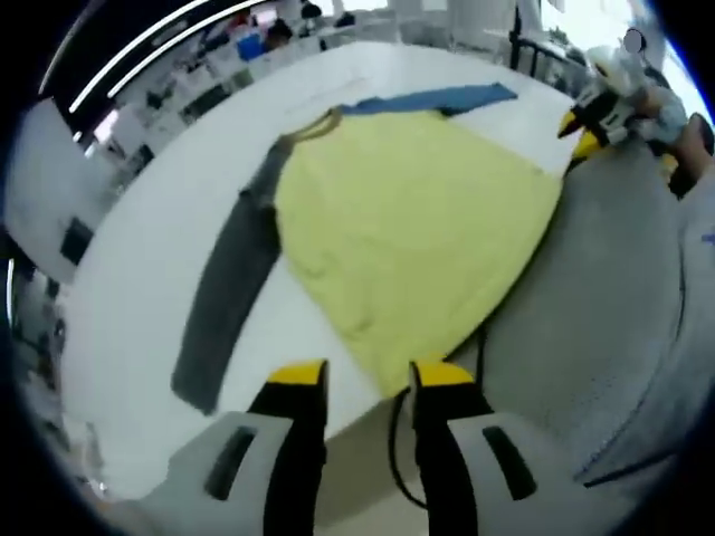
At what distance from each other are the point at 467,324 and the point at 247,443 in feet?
0.660

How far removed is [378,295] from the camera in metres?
0.231

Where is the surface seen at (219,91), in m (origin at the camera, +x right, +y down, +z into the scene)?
(-1.889, -2.177, 1.996)

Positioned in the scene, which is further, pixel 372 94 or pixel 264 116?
pixel 264 116

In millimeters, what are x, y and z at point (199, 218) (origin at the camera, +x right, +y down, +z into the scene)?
(-302, -77, 346)

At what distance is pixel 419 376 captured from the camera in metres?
0.088

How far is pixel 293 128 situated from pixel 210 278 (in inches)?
13.46

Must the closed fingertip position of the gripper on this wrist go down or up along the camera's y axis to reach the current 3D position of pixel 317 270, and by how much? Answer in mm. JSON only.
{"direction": "up", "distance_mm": 40}

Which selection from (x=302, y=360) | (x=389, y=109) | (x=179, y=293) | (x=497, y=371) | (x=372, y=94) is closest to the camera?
(x=497, y=371)

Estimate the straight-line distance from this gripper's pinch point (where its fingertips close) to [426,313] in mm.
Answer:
107

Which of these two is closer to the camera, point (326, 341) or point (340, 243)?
point (326, 341)

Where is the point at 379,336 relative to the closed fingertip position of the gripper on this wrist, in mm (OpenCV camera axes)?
(14, 19, 87)

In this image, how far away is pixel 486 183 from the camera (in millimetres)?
276

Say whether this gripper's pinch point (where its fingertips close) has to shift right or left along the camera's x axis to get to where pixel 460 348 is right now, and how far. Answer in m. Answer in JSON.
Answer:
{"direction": "right", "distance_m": 0.089}

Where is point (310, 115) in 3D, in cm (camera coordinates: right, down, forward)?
(-12.7, -32.2, 44.4)

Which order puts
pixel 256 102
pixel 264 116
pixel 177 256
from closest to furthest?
pixel 177 256
pixel 264 116
pixel 256 102

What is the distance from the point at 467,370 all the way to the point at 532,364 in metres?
0.070

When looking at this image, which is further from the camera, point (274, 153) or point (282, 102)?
point (282, 102)

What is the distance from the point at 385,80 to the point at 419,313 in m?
0.595

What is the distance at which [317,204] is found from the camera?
0.299 m

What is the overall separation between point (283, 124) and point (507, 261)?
0.512 metres

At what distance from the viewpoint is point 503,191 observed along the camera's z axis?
0.266 meters

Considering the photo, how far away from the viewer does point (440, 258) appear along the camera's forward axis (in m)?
0.238

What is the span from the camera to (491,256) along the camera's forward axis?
22.9cm

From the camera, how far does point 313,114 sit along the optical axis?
0.444 meters

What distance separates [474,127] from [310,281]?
1.231 ft

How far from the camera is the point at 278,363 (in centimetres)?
21.3
